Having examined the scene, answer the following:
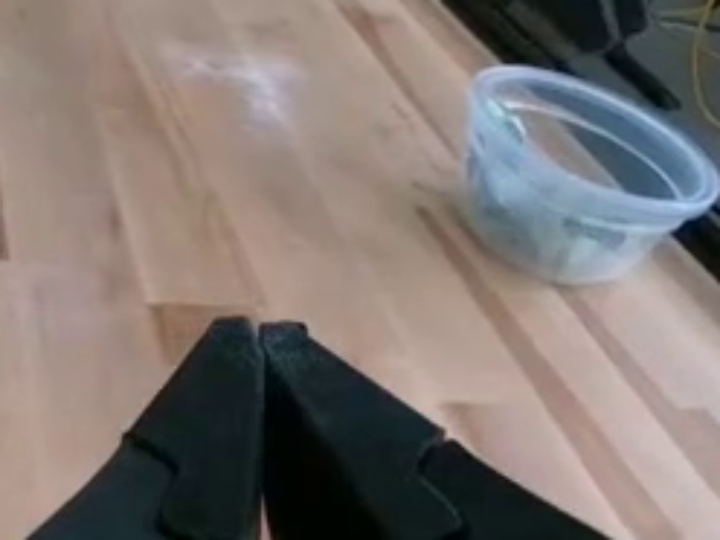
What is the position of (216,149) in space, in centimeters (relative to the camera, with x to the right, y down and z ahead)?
(-6.3, -5.2, 40.5)

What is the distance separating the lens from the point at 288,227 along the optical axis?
378 millimetres

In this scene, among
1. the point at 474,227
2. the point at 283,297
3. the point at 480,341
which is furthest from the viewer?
the point at 474,227

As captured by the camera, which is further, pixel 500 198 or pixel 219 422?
pixel 500 198

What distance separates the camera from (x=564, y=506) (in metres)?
0.31

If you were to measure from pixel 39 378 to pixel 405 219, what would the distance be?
19.1 centimetres

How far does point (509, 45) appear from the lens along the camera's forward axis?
61.2 cm

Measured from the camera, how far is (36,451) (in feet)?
0.82

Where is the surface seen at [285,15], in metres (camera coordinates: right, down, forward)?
(-0.044, -0.151, 0.553)

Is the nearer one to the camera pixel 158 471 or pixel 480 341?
pixel 158 471

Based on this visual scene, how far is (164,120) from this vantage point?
410mm

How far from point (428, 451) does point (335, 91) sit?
429 millimetres

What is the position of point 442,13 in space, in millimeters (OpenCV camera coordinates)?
(54, -174, 646)

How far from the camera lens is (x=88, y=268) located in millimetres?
313

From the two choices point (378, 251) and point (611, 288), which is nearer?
point (378, 251)

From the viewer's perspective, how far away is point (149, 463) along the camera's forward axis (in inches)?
2.75

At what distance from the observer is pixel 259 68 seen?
48.3 cm

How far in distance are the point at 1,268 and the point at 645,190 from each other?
0.28 m

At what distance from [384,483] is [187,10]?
0.48m

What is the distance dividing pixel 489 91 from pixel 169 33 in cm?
17.0

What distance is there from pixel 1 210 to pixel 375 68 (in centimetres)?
26.8

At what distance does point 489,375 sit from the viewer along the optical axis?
0.35 m

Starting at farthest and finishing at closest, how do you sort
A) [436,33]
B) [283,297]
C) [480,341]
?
1. [436,33]
2. [480,341]
3. [283,297]
